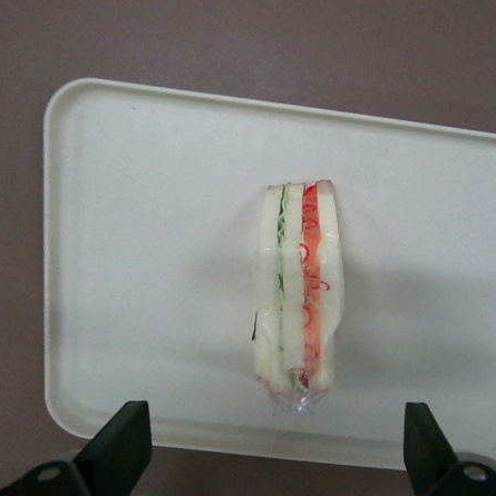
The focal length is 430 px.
- The sandwich — depth? Tell me briefly.
- About 24.1 centimeters from the camera.
- To grasp the sandwich, what opening width is needed? Tell me briefly.
- About 4.9 centimeters across.
